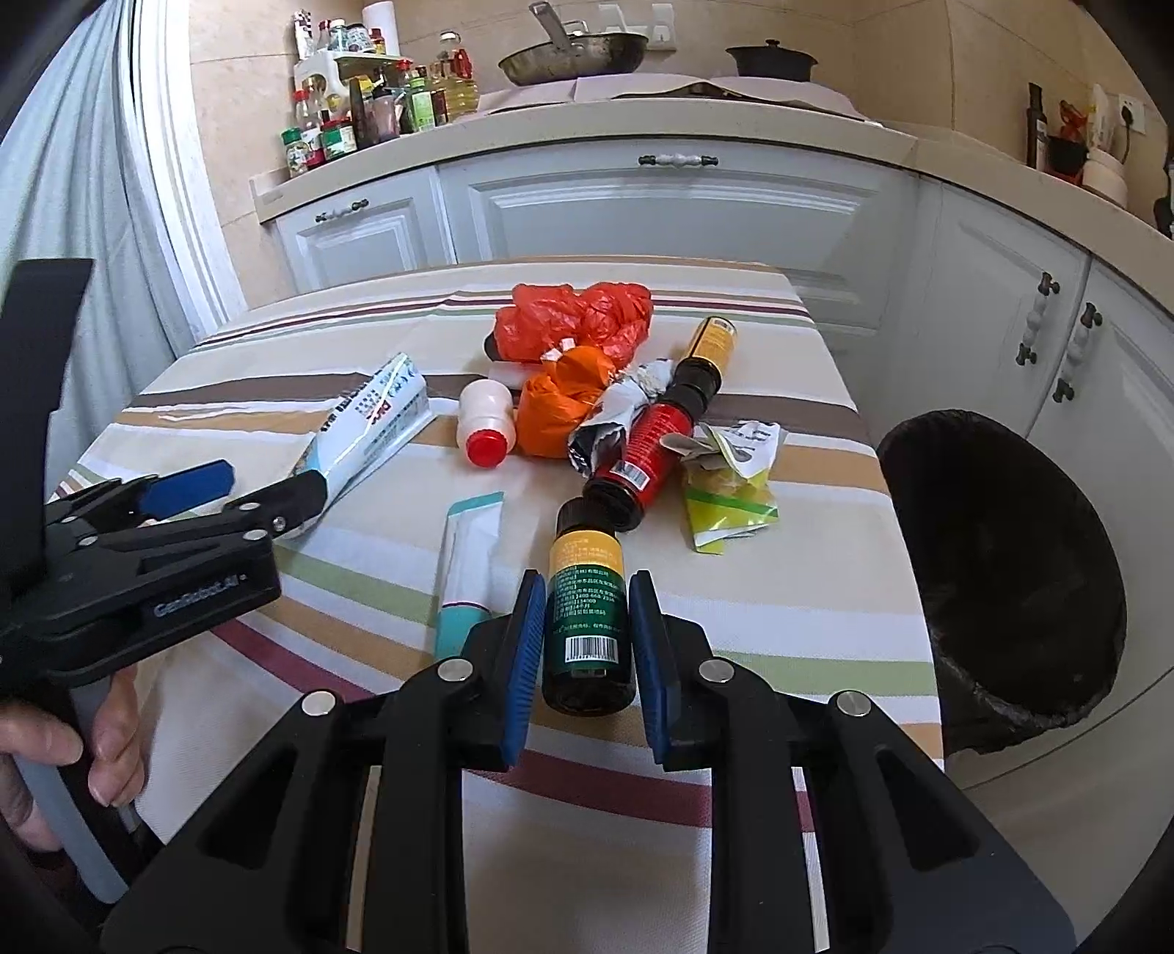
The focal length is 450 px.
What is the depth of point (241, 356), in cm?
36.4
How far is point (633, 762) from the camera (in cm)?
10.2
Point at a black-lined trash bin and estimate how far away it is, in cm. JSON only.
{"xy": [963, 528], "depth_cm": 33.0}
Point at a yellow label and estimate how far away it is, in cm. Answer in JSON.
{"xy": [577, 548], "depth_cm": 12.7}
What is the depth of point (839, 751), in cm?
5.4
